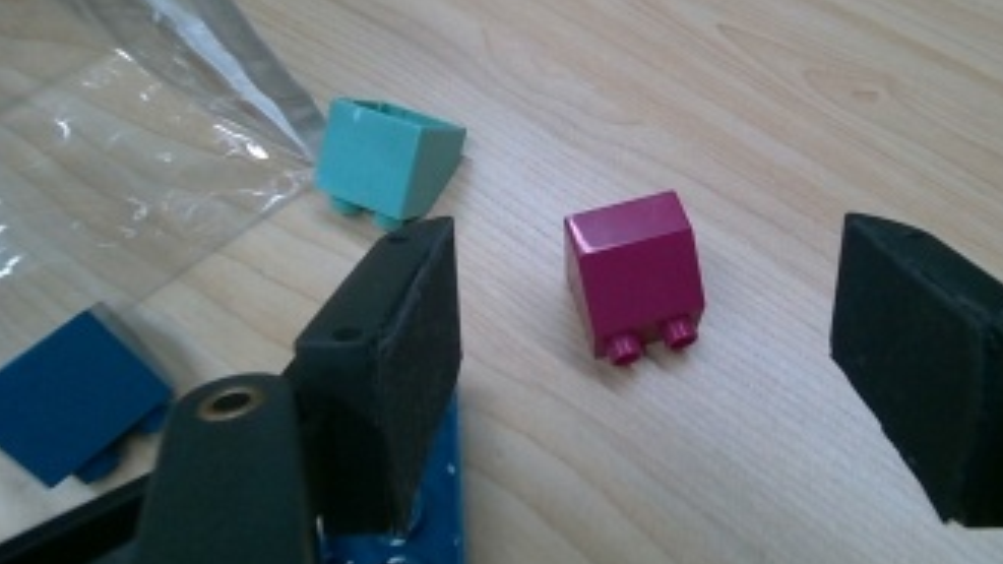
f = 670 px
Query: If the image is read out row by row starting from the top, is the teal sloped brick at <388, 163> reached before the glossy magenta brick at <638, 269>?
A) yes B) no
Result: A)
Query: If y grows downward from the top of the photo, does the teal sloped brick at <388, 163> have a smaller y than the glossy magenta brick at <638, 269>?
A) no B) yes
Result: B)
